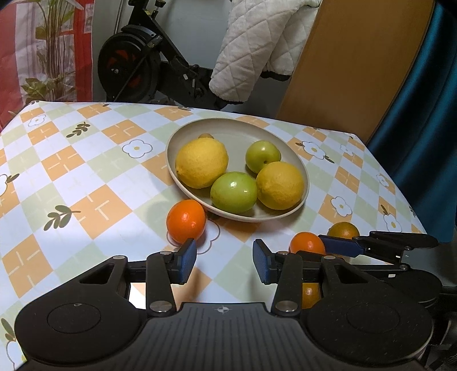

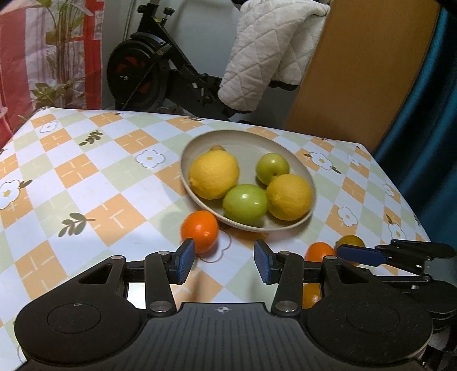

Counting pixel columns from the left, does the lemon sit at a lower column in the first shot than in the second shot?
yes
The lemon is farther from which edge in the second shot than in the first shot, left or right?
left
